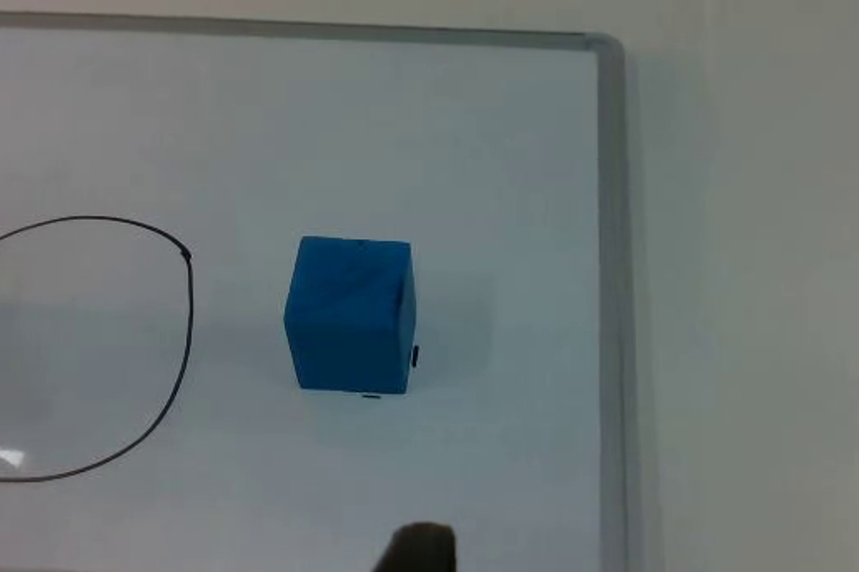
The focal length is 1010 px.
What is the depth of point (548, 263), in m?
0.515
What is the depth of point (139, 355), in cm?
47.6
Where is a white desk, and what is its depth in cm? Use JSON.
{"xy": [836, 310], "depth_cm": 50.0}
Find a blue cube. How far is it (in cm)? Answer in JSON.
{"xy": [352, 313], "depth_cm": 42.7}
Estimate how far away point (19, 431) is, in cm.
44.8
